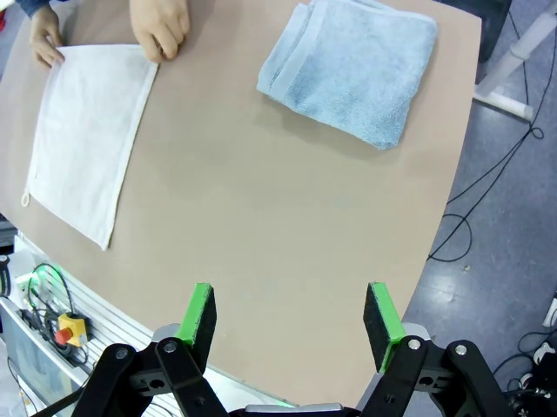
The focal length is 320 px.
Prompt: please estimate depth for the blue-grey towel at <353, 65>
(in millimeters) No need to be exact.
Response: That's 335 millimetres.

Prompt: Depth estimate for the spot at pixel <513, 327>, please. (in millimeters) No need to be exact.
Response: It's roughly 1058 millimetres from the lens.

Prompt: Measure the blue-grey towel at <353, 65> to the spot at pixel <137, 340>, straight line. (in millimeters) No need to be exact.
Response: About 731 millimetres, straight-line.

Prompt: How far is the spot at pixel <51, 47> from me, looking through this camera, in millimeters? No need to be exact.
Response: 487 millimetres or so.

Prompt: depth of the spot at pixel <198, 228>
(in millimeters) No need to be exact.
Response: I'd estimate 436 millimetres.

